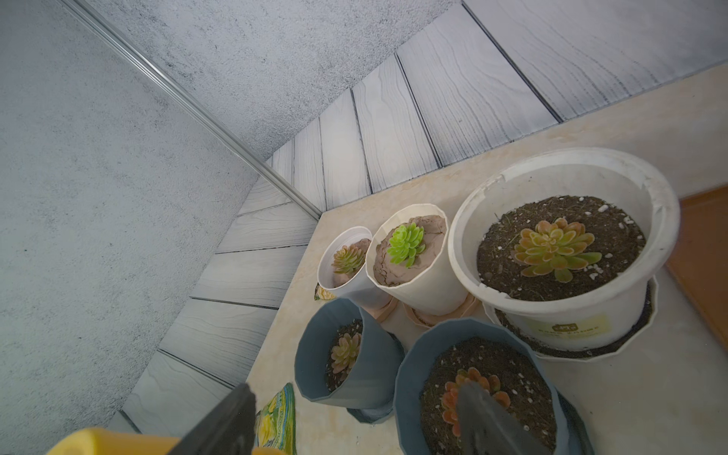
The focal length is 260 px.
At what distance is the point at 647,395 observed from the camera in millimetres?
227

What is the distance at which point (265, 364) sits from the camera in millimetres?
666

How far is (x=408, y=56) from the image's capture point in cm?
48.0

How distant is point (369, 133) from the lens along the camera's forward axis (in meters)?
0.63

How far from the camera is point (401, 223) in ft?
1.34

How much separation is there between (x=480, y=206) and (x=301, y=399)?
1.565 feet

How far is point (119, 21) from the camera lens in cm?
60.1

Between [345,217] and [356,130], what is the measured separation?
9.95 inches

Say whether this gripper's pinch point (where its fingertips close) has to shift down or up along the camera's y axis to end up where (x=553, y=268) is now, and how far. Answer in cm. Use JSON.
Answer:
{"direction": "up", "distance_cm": 2.8}

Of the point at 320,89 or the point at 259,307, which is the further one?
the point at 259,307

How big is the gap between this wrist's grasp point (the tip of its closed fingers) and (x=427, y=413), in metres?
0.21

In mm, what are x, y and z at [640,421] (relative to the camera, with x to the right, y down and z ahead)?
(247, 146, 223)

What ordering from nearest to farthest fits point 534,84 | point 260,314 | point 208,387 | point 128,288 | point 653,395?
point 653,395 < point 534,84 < point 128,288 < point 208,387 < point 260,314

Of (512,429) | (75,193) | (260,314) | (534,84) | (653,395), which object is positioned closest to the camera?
(512,429)

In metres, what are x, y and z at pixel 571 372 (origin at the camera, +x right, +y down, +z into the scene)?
(0.224, 0.127, 0.268)

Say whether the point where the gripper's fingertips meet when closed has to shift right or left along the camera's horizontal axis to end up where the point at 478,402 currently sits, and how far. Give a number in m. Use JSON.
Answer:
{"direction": "right", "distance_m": 0.037}

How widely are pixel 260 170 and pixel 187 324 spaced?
0.46 m

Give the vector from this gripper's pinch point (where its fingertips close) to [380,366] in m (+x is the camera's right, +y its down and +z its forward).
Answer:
(0.028, 0.100, 0.239)

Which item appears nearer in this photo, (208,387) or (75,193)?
(75,193)

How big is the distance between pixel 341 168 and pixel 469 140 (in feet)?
1.17

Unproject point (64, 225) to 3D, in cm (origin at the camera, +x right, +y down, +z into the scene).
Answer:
(-62.0, -3.5, 53.6)

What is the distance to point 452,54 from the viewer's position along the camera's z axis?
447 millimetres

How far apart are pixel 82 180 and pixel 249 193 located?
1.232ft

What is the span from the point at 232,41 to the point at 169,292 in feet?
1.94

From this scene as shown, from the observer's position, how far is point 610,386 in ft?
0.80

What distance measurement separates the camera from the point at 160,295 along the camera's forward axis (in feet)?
2.16

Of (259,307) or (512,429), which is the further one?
(259,307)
